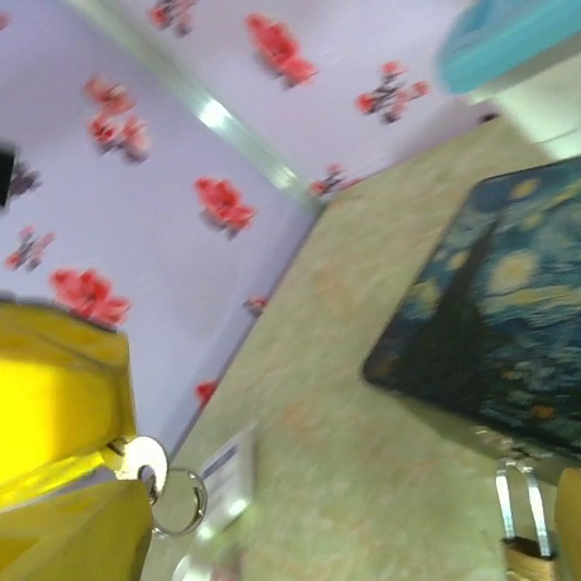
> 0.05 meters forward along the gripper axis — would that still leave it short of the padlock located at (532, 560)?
Yep.
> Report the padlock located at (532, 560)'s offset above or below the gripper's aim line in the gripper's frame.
0.141 meters down.
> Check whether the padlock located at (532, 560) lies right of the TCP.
Yep.
